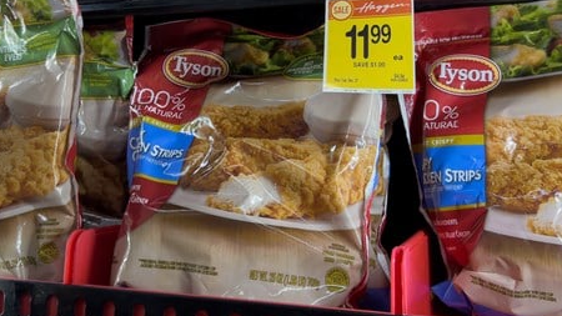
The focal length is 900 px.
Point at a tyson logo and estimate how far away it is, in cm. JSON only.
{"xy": [465, 74], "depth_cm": 79.4}
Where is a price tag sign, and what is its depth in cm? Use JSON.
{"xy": [370, 25], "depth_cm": 69.8}
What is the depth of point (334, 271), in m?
0.740
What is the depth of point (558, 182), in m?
0.725
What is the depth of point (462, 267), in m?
0.757
